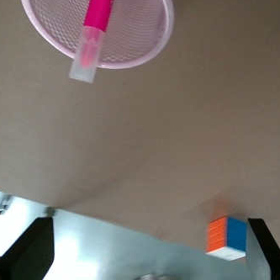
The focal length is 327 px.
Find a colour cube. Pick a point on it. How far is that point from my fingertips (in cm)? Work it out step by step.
Where the fingertips would meet: pixel (151, 225), depth: about 16.4 cm
Colour cube: pixel (228, 238), depth: about 64.0 cm
Ahead = object depth - fingertip depth = 64.0 - 16.4 = 47.6 cm
Right of the fingertips: about 12.0 cm
Down from the fingertips: about 20.7 cm
Distance = sqrt(ahead^2 + right^2 + down^2) = sqrt(47.6^2 + 12.0^2 + 20.7^2) = 53.3 cm
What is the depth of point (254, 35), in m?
0.302
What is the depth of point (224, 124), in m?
0.418
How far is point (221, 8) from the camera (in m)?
0.282
